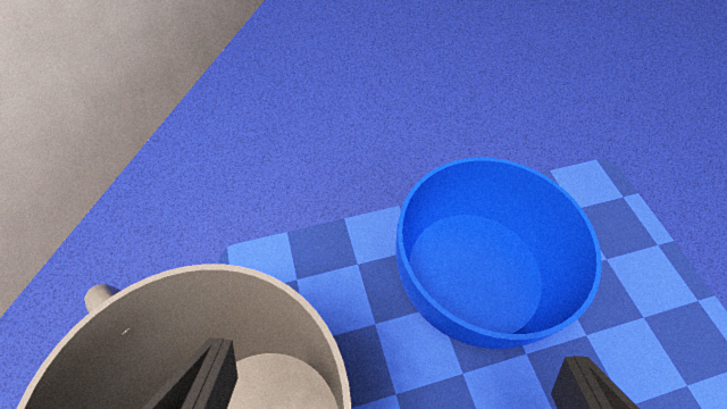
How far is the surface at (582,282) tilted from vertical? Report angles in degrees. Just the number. 3
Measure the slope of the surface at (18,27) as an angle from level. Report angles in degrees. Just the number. 90
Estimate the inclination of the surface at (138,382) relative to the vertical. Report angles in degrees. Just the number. 2
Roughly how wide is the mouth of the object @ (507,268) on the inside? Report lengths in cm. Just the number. 10.3
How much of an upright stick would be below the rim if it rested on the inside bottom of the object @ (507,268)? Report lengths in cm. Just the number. 5.0
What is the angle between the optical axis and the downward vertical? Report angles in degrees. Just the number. 31
